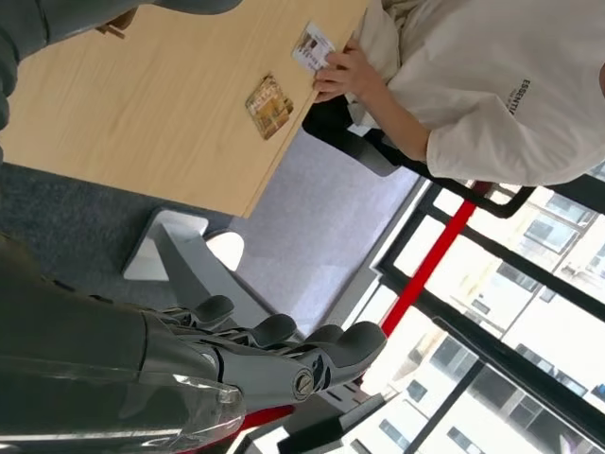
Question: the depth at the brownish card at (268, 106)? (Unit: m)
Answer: About 0.60m

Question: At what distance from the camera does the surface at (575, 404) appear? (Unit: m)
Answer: About 2.98m

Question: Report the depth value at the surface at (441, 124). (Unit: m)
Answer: About 1.01m

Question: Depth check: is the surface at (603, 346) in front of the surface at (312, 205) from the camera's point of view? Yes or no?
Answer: No

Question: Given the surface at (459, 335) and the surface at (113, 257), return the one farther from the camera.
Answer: The surface at (459, 335)

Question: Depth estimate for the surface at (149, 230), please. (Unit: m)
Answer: About 1.54m

